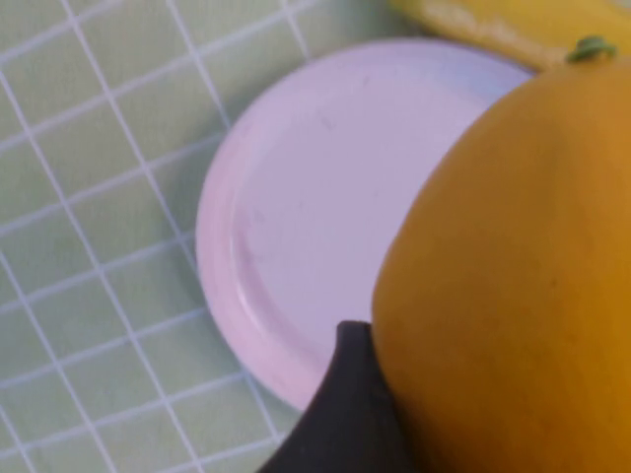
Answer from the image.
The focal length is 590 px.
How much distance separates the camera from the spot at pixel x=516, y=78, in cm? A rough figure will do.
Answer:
24
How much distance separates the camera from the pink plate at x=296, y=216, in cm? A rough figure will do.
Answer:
28
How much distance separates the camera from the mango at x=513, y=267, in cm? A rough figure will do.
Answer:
8
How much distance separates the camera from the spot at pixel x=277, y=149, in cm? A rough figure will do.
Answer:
27
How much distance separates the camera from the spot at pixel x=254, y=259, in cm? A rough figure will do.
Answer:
29
